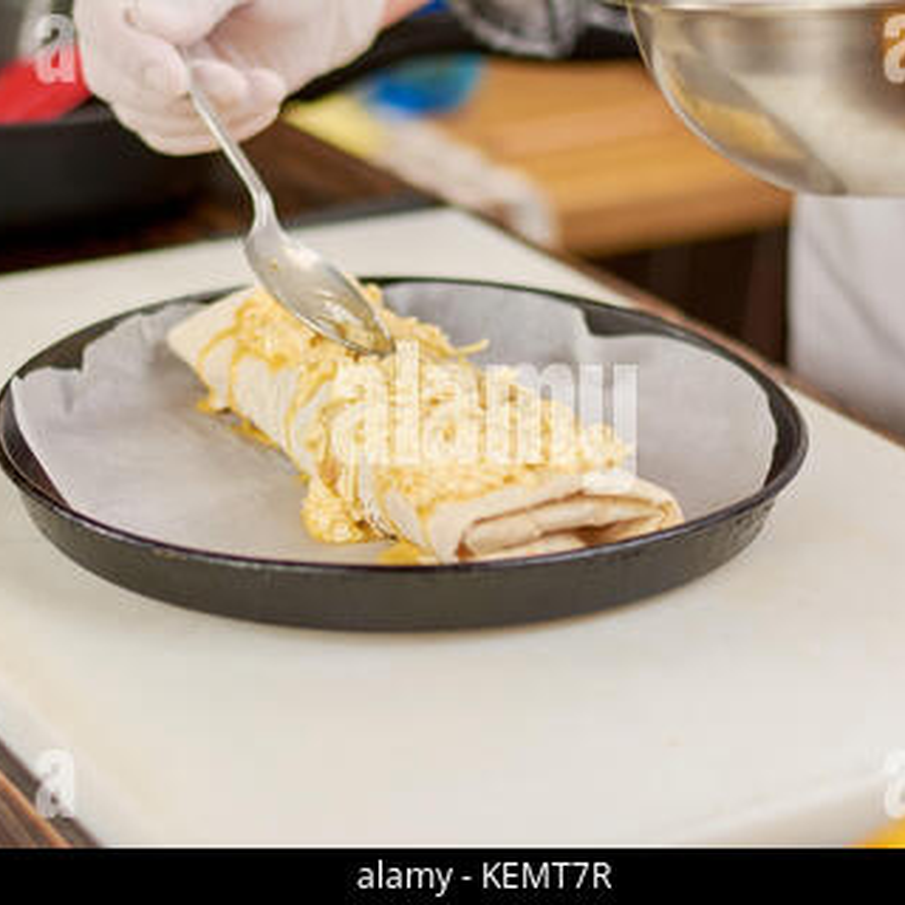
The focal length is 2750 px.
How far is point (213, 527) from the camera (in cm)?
87.0
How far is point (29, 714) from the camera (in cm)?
77.2
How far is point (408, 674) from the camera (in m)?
0.794
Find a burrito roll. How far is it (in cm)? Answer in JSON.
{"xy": [414, 436], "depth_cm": 85.7}
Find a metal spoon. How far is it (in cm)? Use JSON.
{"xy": [295, 258], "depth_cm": 94.6}
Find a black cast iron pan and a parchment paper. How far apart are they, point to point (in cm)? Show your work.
Black cast iron pan: pixel (405, 584), depth ≈ 79.1 cm
Parchment paper: pixel (255, 487), depth ≈ 90.4 cm
Offset in the image plane ≈ 5.9 cm
Depth offset = 90.4 − 79.1 = 11.3 cm
Total distance = √(offset in the image plane² + depth offset²) = √(5.9² + 11.3²) = 12.7 cm
